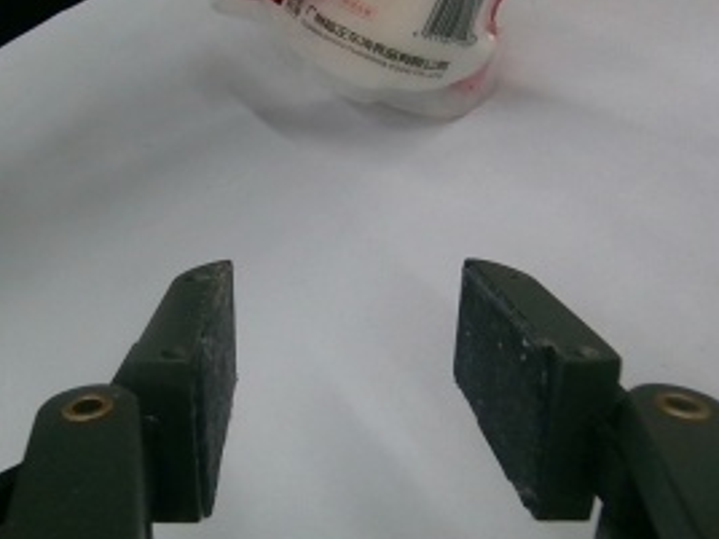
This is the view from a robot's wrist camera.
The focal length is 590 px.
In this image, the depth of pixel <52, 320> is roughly 229 mm.
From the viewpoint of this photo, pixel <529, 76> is 258 mm away.
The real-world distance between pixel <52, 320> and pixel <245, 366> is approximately 92 mm.
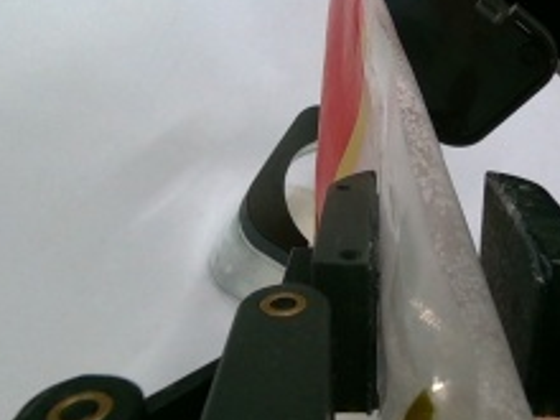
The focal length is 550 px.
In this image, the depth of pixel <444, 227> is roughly 87 mm.
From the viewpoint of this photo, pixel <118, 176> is 294 mm away.
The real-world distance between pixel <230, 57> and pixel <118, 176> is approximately 101 mm.
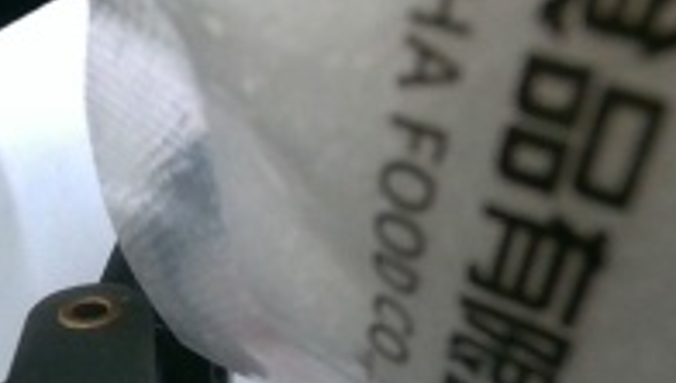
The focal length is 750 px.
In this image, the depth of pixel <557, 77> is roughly 46 mm.
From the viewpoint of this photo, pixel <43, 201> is 294 mm away.
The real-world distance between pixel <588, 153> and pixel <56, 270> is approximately 256 mm.
